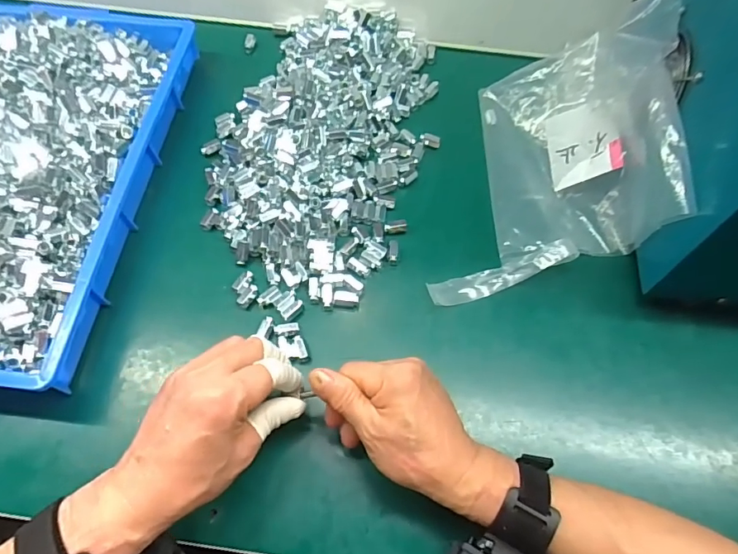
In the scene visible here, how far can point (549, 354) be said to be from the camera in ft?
1.380

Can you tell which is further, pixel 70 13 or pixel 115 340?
pixel 70 13

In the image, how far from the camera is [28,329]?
394 mm

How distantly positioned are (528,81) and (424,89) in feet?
0.371

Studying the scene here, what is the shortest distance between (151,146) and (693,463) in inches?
22.13

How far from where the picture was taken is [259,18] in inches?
24.61

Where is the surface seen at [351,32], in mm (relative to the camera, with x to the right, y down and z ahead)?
(-19, -271, 564)

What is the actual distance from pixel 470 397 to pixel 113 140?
0.404 meters

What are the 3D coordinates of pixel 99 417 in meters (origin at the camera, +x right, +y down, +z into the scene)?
(-0.224, 0.118, 0.403)

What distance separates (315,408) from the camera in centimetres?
39.5

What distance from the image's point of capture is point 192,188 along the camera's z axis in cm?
50.2

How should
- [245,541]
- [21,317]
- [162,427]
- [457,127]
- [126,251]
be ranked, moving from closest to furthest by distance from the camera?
1. [162,427]
2. [245,541]
3. [21,317]
4. [126,251]
5. [457,127]

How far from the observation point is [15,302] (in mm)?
395

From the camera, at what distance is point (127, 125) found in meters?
0.483

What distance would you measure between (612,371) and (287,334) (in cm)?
28.5

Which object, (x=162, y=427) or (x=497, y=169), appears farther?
(x=497, y=169)

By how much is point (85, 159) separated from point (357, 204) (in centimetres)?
25.3

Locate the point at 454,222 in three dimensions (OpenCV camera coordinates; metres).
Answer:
(0.086, -0.054, 0.492)

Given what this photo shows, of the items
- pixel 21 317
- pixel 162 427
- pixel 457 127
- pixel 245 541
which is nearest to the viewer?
pixel 162 427

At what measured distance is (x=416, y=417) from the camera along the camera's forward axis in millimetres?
318

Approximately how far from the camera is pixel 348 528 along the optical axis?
0.351m

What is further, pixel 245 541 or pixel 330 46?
pixel 330 46

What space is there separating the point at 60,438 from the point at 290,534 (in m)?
0.205
